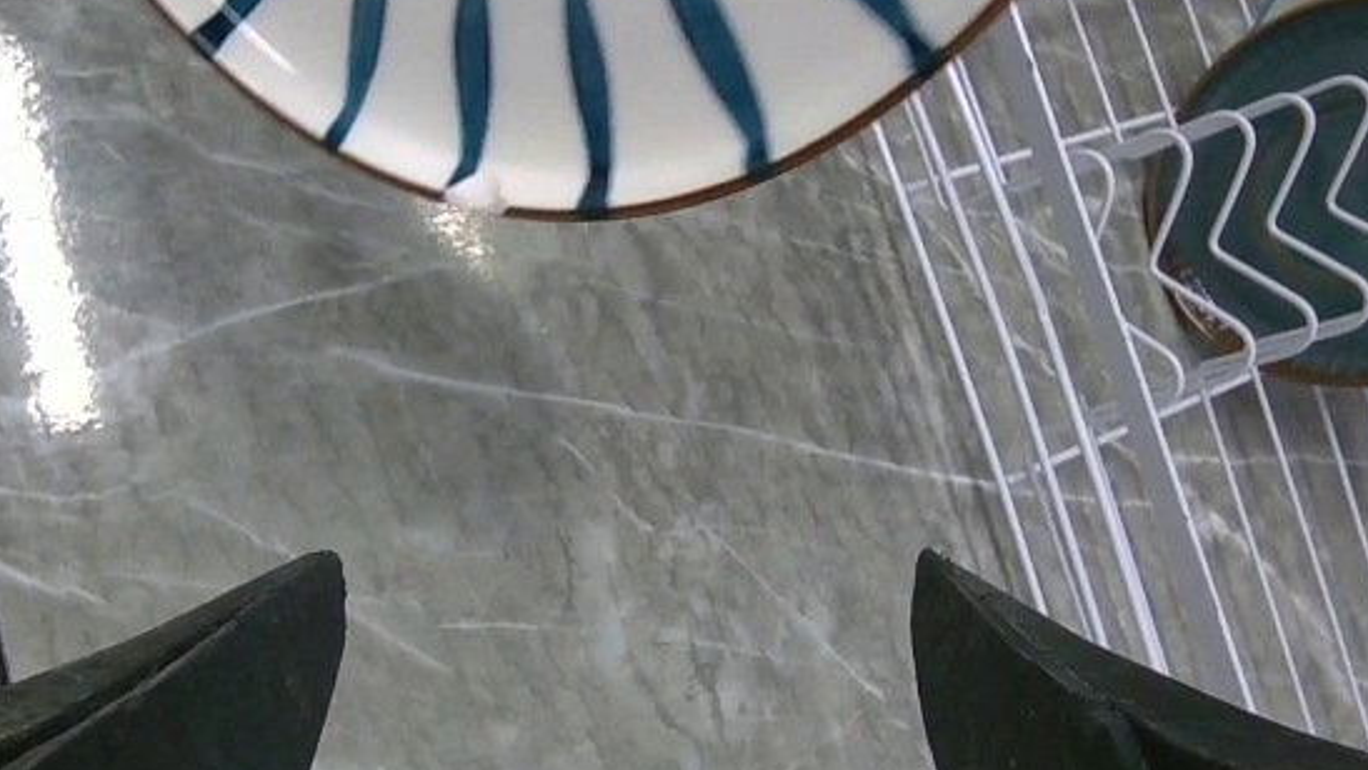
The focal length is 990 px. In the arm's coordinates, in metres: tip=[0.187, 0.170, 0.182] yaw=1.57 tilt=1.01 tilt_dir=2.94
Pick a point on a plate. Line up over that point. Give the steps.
Plate: pixel (551, 38)
Where the gripper would land: (483, 569)
Gap right in the image ≈ -0.009 m (measured in the arm's xy plane; from this camera angle, the point appears right of the landing spot)
Gap up in the image ≈ 0.093 m
Image right, in the arm's axes = (cos(yaw), sin(yaw)) = (cos(1.57), sin(1.57)) = (0.001, 1.000)
Image up, in the arm's axes = (-sin(yaw), cos(yaw)) = (-1.000, 0.001)
Move = gap right * image right + gap up * image up = -0.009 * (0.001, 1.000) + 0.093 * (-1.000, 0.001) = (-0.093, -0.009) m
Target = tip + move = (0.187, 0.170) + (-0.093, -0.009) = (0.094, 0.161) m
Length of the move = sqrt((-0.093)^2 + (-0.009)^2) = 0.093 m
Lined up before moving (within 0.02 m)? 0.093 >= 0.02, so no
